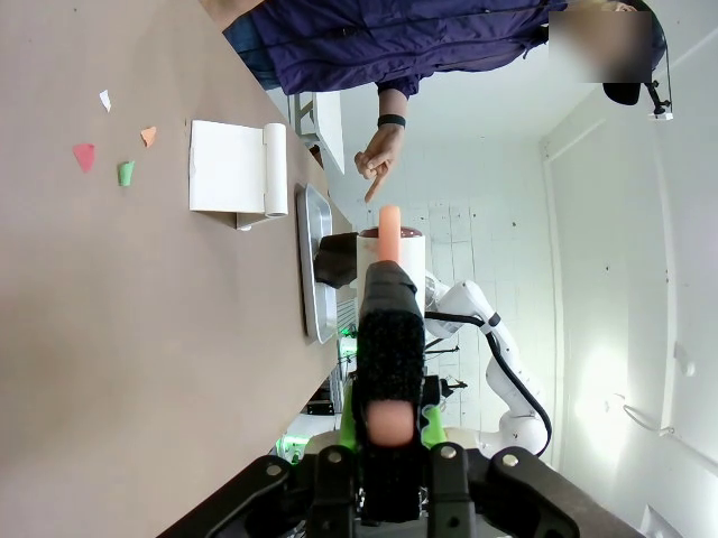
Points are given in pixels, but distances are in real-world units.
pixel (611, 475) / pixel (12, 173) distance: 354 cm
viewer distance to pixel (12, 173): 17 cm
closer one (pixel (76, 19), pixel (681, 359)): Pixel (76, 19)
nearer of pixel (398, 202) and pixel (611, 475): Pixel (611, 475)
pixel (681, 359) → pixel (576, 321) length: 152 cm
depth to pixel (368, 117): 360 cm
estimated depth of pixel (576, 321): 332 cm
